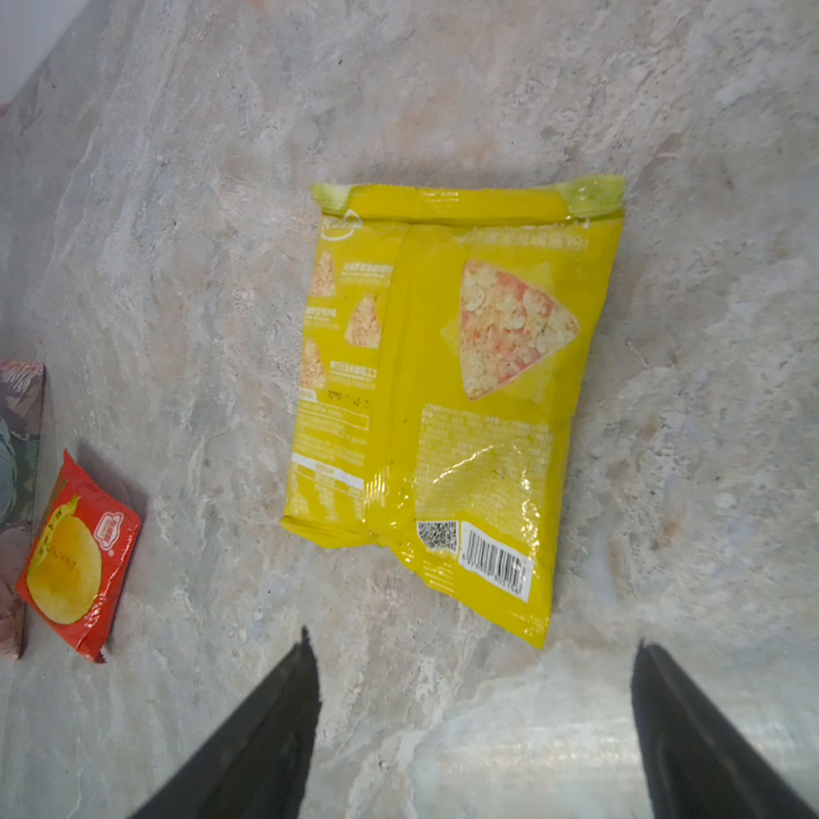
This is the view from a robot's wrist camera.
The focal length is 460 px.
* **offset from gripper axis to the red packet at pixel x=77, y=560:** 243 mm left, then 117 mm down
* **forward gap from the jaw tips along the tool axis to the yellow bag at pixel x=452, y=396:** 84 mm
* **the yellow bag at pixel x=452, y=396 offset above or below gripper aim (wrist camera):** 19 mm up
